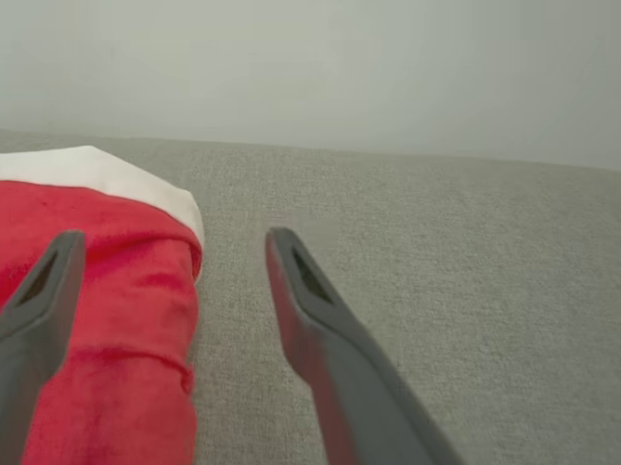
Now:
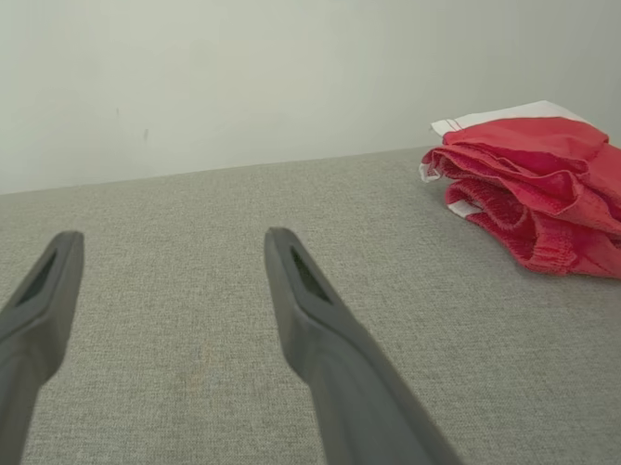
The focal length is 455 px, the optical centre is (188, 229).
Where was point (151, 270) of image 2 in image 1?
hidden
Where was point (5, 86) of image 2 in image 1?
out of view
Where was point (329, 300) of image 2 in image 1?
on the gripper
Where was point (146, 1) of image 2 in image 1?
out of view
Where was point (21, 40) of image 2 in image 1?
out of view
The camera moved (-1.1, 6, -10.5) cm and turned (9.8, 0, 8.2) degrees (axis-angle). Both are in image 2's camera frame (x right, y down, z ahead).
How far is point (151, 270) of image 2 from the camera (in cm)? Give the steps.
Same point in image 1: hidden, so can't triangulate
Estimated depth ≈ 31.2 cm
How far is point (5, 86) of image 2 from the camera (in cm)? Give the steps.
Same point in image 1: out of view, so can't triangulate
Estimated depth ≈ 61.3 cm
